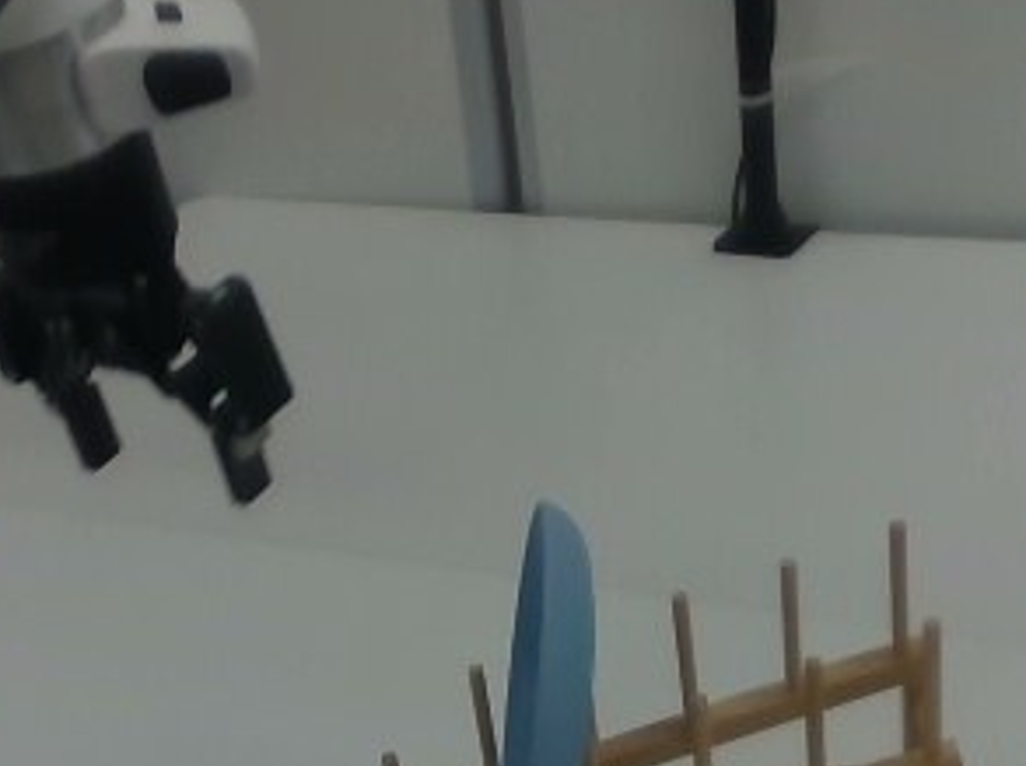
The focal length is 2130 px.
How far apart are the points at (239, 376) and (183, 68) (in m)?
0.122
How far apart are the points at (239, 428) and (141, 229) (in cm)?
9.2
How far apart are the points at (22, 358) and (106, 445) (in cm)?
5.6
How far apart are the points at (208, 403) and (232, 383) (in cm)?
2.5
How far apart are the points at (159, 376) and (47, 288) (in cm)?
5.8
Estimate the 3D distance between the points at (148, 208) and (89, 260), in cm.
3.2
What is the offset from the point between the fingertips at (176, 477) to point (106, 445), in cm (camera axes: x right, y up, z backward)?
-3.5, 1.7, -2.3
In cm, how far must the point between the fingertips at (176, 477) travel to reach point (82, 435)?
4.9
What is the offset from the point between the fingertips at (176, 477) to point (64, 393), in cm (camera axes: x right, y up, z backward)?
-4.9, 3.7, 0.4
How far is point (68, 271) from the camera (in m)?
0.841
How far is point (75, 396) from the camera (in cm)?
94.8
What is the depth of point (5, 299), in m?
0.919
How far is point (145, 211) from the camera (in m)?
0.844
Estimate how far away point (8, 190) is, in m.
0.831
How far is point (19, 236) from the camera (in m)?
0.837
